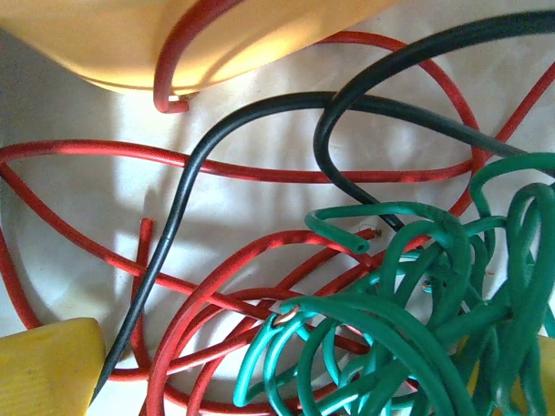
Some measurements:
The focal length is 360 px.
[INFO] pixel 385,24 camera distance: 10.8 centimeters
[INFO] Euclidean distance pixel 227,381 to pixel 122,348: 3.0 centimeters
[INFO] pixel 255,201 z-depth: 10.3 centimeters
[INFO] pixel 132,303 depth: 9.6 centimeters
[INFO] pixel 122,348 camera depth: 9.5 centimeters
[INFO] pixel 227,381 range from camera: 10.0 centimeters
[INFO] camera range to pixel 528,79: 10.9 centimeters
